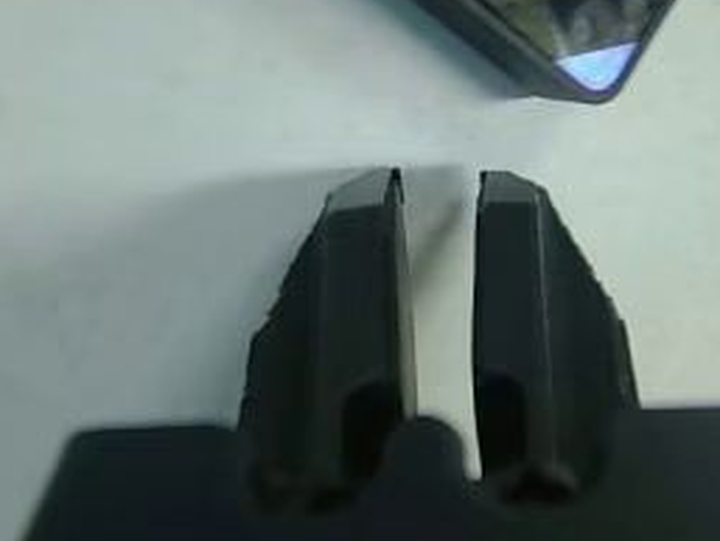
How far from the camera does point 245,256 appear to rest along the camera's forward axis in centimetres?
10.8

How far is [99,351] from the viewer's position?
4.16 inches

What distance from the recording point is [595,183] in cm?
12.0

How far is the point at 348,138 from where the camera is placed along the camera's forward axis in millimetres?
109

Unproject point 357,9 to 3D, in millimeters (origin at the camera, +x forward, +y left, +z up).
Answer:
(106, 0, 34)

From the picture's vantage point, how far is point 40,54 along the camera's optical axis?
0.319ft

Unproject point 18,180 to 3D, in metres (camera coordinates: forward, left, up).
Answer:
(0.099, 0.039, 0.010)

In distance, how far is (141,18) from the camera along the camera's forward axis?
9.9 centimetres

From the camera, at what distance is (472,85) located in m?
0.11

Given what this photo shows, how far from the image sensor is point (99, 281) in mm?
104

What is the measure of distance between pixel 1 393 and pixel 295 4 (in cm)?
5.9

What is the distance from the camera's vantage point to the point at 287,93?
0.11 m

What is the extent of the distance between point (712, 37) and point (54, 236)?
0.317 feet

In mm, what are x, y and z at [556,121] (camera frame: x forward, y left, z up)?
(117, -28, 21)
